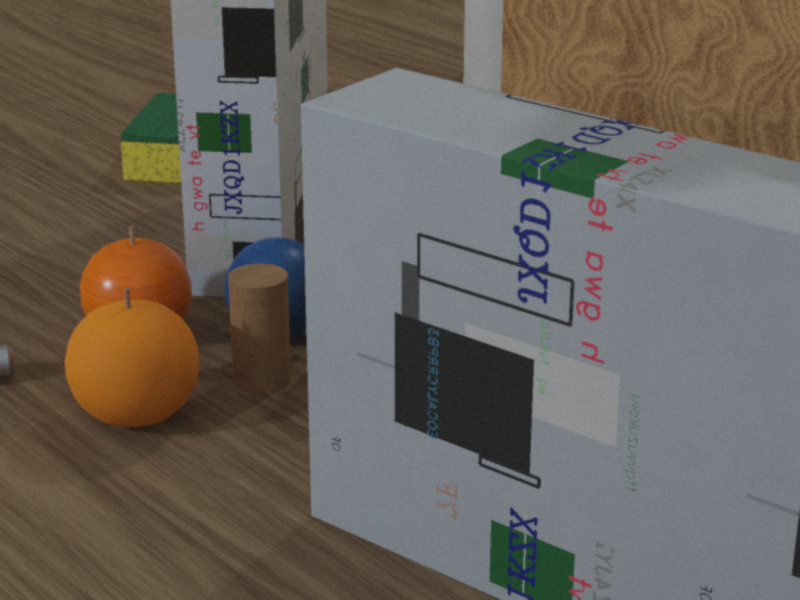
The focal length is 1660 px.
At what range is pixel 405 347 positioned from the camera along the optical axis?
2.230 ft

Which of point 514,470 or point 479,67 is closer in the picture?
point 514,470

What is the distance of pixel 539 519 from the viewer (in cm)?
66.5

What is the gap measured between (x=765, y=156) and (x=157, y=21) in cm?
97.6

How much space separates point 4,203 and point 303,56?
0.242 meters

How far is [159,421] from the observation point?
2.692 feet

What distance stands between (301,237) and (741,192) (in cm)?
47.6

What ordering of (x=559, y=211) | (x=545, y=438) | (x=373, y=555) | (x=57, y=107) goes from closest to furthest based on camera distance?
(x=559, y=211) < (x=545, y=438) < (x=373, y=555) < (x=57, y=107)

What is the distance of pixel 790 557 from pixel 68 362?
37.5 centimetres

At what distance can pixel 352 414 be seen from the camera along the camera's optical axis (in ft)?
2.341

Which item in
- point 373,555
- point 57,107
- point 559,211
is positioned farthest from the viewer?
point 57,107

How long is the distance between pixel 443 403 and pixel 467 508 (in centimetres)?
4.7

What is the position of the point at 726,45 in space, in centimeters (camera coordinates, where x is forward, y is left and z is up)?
(69.8, -13.7, 10.7)

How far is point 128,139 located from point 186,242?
194mm

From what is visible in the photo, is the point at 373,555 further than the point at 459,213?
Yes

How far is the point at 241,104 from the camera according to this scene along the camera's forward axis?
0.915 m

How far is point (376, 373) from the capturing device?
69.6 cm

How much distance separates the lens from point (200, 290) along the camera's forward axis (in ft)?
3.167

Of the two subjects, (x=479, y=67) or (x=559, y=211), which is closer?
(x=559, y=211)

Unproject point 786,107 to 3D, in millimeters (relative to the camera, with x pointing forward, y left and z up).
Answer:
(685, -159, 79)

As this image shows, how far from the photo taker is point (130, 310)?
810 mm

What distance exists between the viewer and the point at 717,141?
716 millimetres

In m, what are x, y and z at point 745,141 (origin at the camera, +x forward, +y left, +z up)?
(0.705, -0.147, 0.067)
